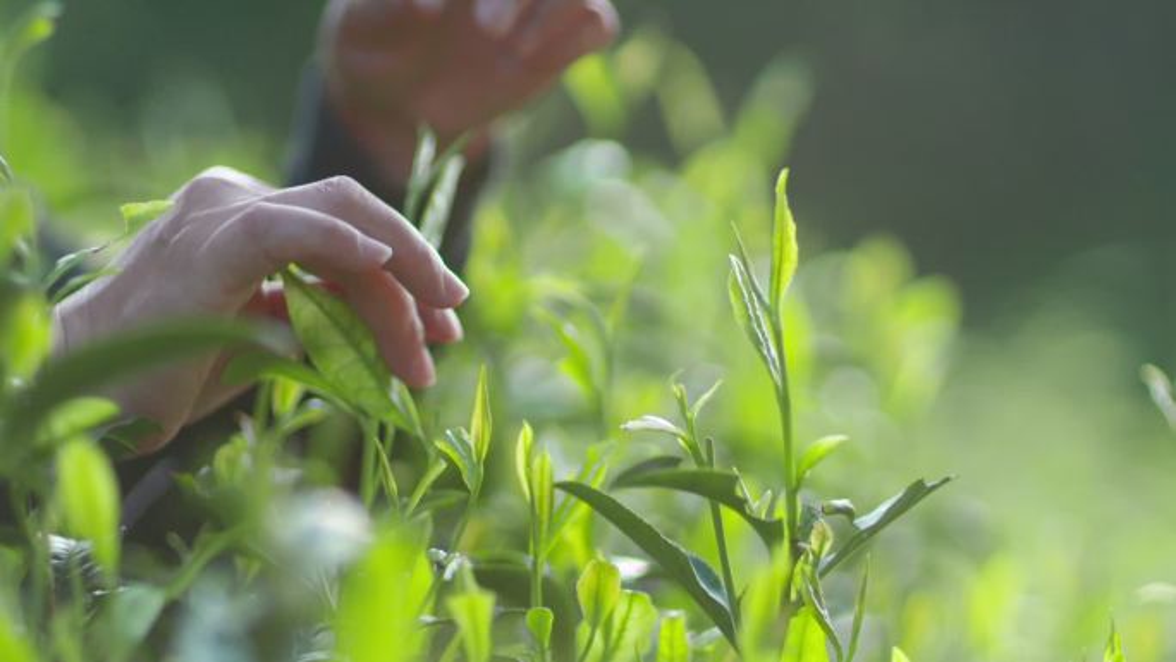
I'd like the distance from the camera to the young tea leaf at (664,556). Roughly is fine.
34 inches
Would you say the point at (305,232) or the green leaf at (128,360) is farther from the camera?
the point at (305,232)
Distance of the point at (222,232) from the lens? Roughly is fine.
36 inches
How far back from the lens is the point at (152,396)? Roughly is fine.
37 inches
